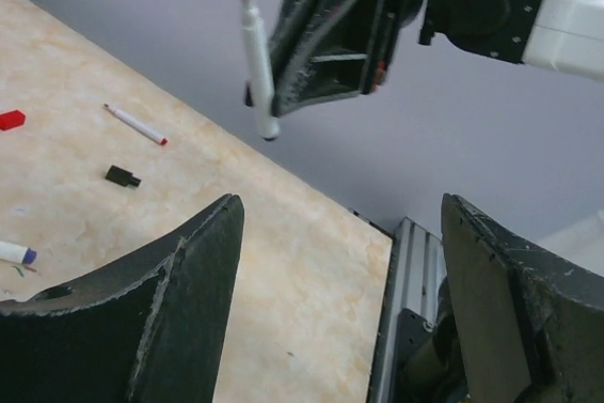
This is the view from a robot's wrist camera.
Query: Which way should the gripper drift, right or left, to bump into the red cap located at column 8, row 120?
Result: left
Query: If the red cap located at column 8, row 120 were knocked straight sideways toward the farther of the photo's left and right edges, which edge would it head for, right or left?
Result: right
